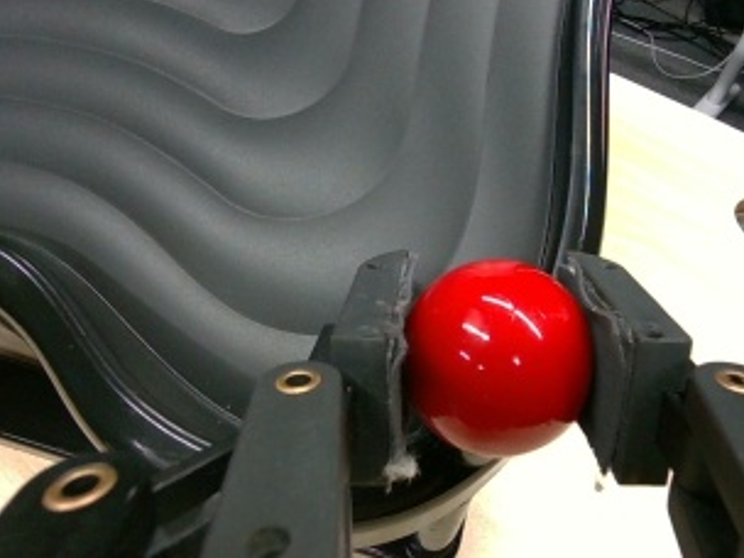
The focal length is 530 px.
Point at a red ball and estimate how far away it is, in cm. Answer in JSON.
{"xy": [500, 343], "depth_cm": 8.3}
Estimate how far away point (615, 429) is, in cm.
7.8
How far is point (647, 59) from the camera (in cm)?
170.1
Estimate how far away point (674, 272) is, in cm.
29.0
